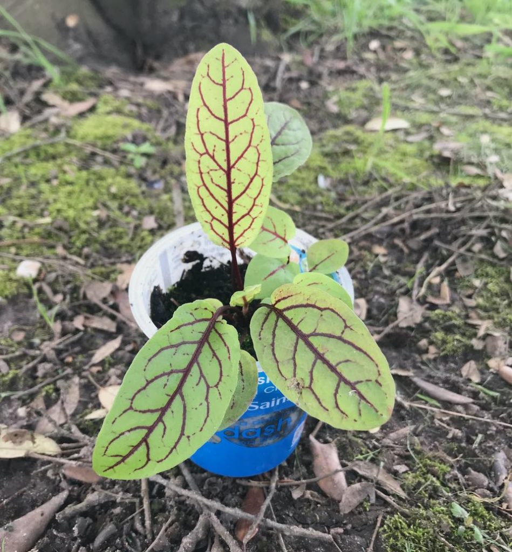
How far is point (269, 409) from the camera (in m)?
0.26
